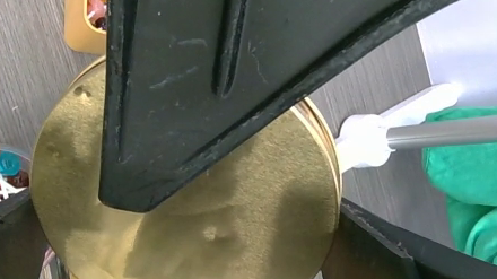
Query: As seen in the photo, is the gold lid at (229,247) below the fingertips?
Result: Yes.
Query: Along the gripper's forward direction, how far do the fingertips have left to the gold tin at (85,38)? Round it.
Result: 0.18 m.
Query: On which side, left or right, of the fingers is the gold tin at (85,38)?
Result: Left.
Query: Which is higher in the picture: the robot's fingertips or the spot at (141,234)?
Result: The robot's fingertips.
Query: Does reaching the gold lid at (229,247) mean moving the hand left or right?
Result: Right.
